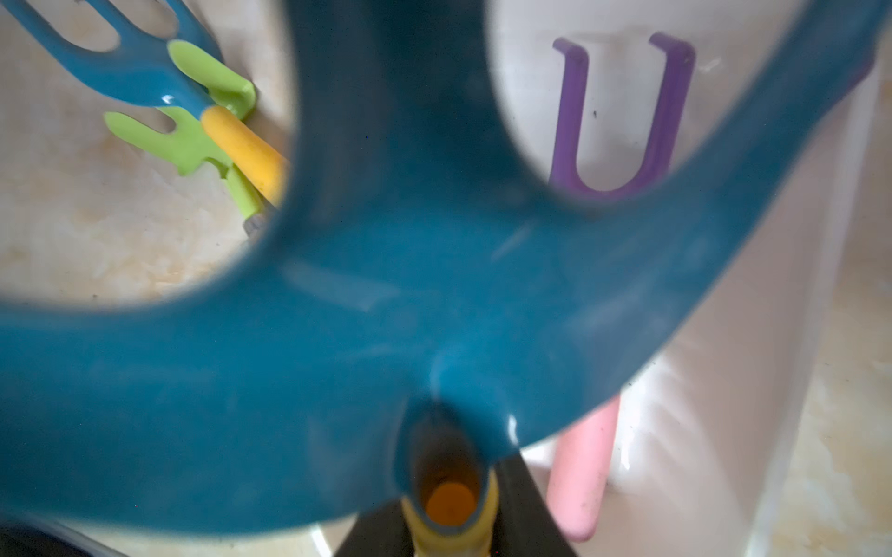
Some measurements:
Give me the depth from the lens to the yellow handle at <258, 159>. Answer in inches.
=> It's 6.5 inches away.
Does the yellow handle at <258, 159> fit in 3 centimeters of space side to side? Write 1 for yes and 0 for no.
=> 1
